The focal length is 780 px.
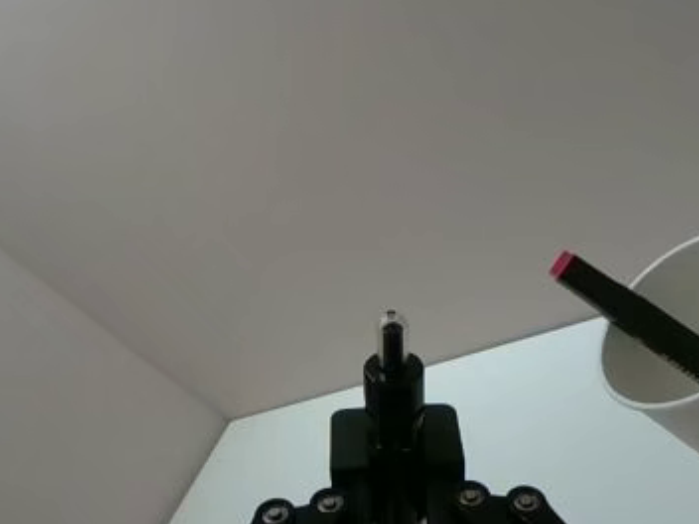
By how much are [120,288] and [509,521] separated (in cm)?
76.2

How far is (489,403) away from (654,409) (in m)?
0.302

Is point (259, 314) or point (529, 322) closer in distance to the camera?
point (529, 322)

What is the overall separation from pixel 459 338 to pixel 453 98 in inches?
10.19

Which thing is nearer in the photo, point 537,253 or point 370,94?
point 370,94

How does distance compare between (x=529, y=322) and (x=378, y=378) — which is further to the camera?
(x=529, y=322)

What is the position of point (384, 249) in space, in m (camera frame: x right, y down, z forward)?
(0.027, -0.011, 0.601)

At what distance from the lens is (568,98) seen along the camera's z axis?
1.386 ft

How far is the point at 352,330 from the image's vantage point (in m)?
0.716

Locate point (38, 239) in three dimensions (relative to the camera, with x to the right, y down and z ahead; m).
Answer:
(-0.330, -0.025, 0.843)

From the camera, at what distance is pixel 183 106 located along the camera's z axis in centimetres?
56.2

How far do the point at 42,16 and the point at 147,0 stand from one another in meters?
0.102

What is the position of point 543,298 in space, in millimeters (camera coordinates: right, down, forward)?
(141, 26, 568)

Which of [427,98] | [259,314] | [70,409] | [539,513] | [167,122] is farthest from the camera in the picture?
[70,409]

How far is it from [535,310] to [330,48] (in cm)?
25.3

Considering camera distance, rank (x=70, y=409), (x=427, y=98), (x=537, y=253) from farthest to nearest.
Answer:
1. (x=70, y=409)
2. (x=537, y=253)
3. (x=427, y=98)

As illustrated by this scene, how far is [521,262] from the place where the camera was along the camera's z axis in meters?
0.550

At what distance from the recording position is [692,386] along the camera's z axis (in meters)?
0.340

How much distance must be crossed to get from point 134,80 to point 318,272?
21.7cm

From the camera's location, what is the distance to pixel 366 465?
155mm

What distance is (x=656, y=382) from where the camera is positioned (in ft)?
1.102

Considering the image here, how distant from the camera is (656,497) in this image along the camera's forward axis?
42.1cm

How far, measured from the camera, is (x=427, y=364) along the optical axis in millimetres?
704
